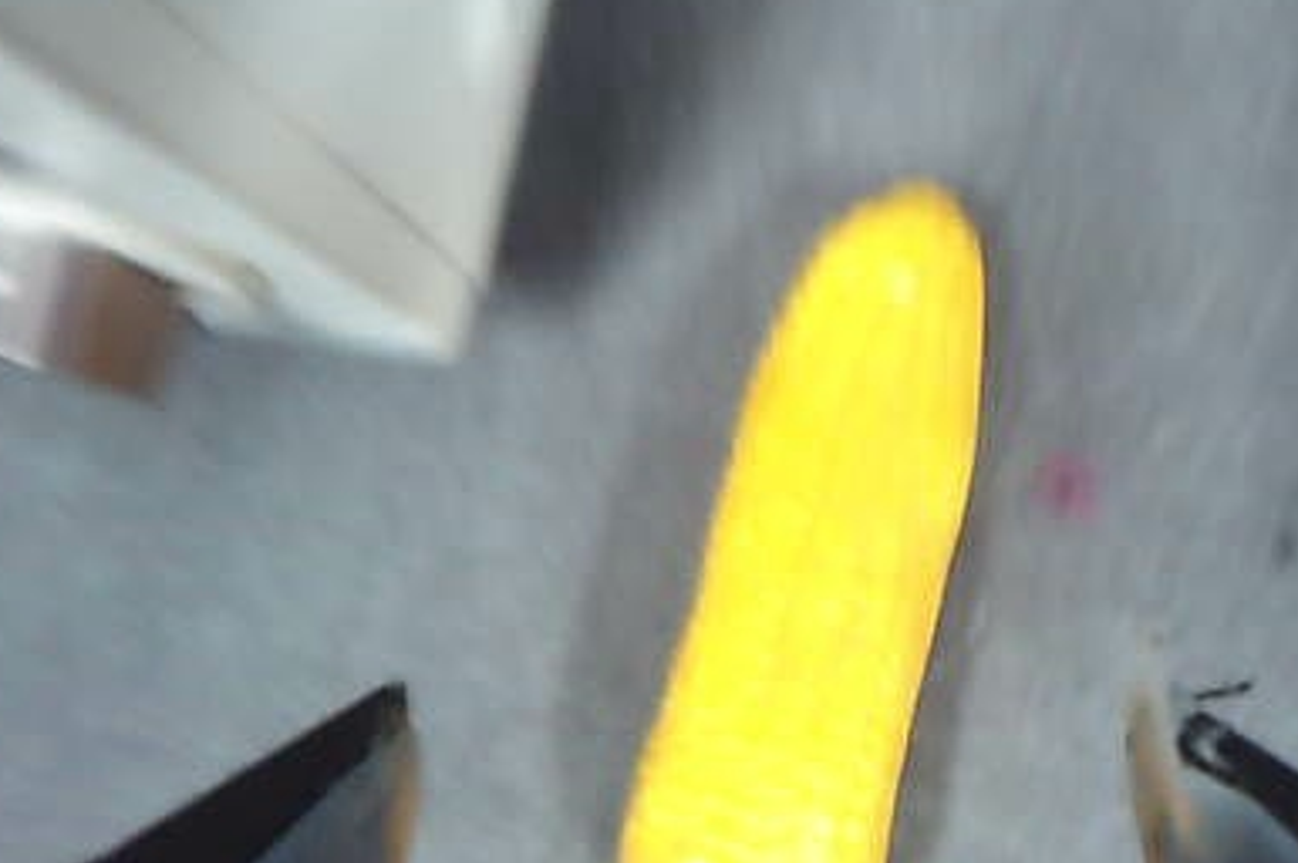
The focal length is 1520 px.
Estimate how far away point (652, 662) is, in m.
0.261
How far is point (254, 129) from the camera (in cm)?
16.3
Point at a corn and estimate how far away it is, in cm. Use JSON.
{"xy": [807, 588], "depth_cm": 22.6}
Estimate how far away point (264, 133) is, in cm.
16.5
